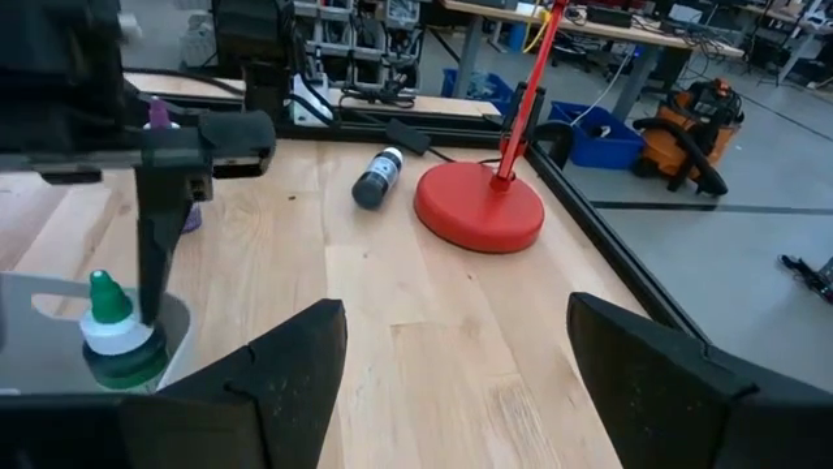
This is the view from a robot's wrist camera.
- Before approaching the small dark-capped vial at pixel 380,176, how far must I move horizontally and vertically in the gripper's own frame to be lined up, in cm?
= 5.1 to the left / 4.0 down
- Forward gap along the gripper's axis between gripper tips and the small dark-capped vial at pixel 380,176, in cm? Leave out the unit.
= 34.5
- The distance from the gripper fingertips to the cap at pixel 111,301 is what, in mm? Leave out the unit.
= 161
